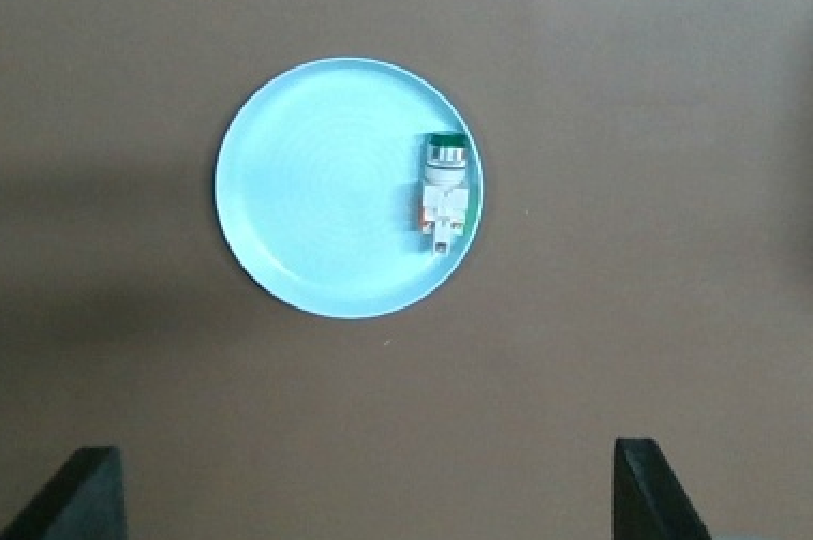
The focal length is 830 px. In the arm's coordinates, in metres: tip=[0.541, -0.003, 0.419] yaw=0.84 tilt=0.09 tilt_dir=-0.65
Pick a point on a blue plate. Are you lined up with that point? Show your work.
Blue plate: pixel (320, 159)
Where the gripper would land: (406, 131)
Error right in the picture ≈ -0.061 m
Error up in the picture ≈ -0.019 m
Picture right, in the arm's axes = (cos(yaw), sin(yaw)) = (cos(0.84), sin(0.84)) = (0.667, 0.745)
Picture up, in the arm's axes = (-sin(yaw), cos(yaw)) = (-0.745, 0.667)
Move = error right × picture right + error up × picture up = -0.061 × (0.667, 0.745) + (-0.019) × (-0.745, 0.667) = (-0.027, -0.058) m
Goal = tip + move = (0.541, -0.003) + (-0.027, -0.058) = (0.514, -0.061) m
Length of the move = √((-0.027)² + (-0.058)²) = 0.064 m
Lined up (within 0.02 m)? 0.064 ≥ 0.02, so no
